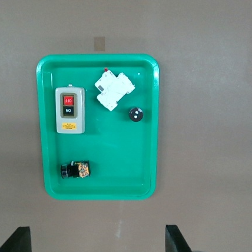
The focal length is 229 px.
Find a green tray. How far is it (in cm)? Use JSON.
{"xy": [50, 177], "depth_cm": 53.3}
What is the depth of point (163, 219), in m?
0.58
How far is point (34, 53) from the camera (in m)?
0.50
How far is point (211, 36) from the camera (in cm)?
48.5
